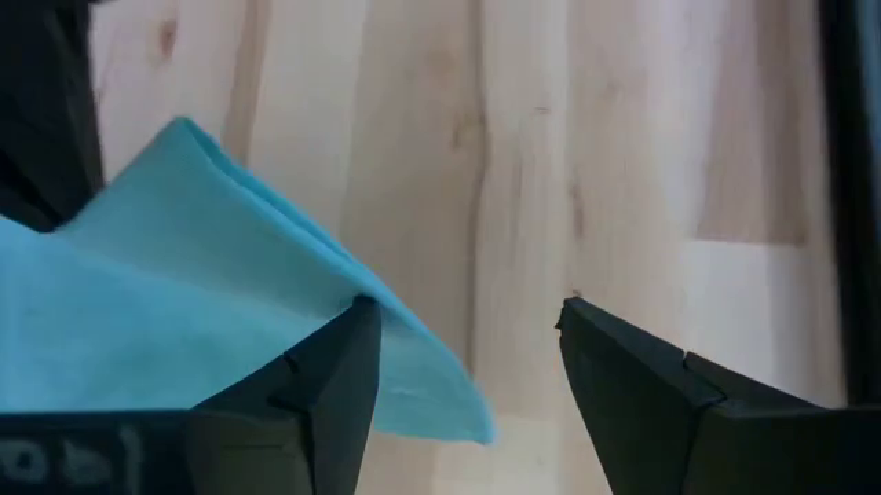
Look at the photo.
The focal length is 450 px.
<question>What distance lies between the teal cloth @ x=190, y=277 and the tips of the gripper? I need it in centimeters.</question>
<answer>About 7.8 cm.</answer>
